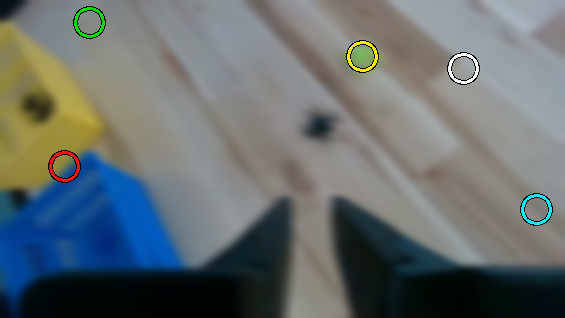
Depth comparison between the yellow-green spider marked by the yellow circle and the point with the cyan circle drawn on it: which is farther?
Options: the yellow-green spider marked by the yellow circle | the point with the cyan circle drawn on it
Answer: the yellow-green spider marked by the yellow circle
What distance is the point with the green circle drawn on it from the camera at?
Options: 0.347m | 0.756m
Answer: 0.347m
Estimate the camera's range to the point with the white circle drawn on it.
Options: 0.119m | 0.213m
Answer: 0.213m
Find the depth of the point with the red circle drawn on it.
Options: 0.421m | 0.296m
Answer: 0.296m
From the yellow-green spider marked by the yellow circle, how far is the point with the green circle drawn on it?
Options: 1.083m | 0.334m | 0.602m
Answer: 0.334m
